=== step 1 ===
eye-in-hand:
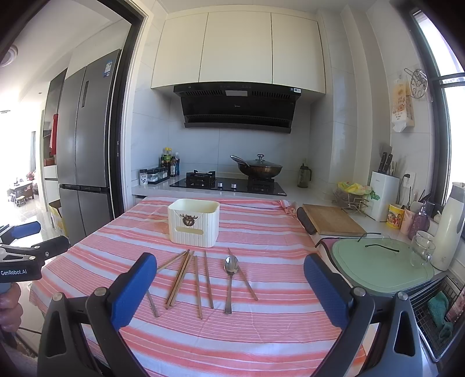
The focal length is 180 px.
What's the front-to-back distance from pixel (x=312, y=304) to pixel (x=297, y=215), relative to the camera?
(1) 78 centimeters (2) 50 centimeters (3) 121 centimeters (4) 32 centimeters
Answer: (2) 50 centimeters
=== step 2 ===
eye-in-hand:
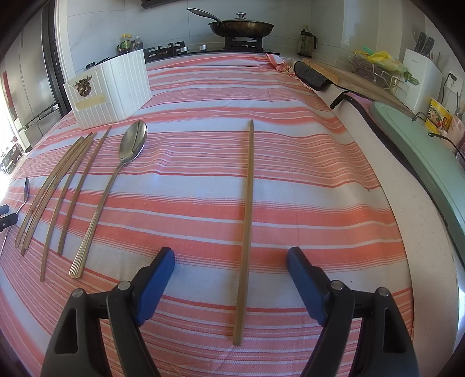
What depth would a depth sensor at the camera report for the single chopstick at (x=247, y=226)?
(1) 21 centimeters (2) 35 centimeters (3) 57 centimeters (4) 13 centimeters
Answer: (4) 13 centimeters
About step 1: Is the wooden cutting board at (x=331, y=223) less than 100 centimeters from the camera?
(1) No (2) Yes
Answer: (2) Yes
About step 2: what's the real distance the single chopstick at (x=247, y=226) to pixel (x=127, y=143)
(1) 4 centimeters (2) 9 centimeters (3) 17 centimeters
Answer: (3) 17 centimeters
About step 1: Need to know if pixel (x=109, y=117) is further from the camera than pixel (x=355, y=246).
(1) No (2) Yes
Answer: (2) Yes
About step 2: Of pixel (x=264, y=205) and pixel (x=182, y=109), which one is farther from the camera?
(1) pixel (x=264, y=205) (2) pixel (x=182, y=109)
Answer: (2) pixel (x=182, y=109)
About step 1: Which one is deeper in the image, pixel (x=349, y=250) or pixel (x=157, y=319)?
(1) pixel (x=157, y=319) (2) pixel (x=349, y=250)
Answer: (2) pixel (x=349, y=250)
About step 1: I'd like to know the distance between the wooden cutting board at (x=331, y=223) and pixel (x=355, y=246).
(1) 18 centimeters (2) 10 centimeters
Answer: (1) 18 centimeters
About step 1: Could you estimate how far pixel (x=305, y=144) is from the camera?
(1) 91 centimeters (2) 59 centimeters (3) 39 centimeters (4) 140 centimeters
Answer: (4) 140 centimeters
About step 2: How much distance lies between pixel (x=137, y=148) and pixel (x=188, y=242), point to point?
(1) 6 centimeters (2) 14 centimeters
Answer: (2) 14 centimeters
